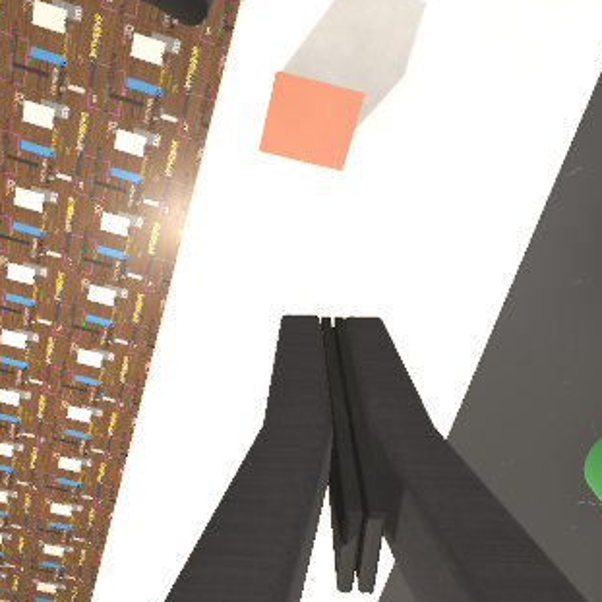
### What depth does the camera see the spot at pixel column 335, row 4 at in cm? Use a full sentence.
The distance between the lens and the spot at pixel column 335, row 4 is 17.4 cm.

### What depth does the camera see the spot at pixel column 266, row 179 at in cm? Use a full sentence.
The distance between the lens and the spot at pixel column 266, row 179 is 22.4 cm.

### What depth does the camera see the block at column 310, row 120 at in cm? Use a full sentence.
The distance between the lens and the block at column 310, row 120 is 16.6 cm.

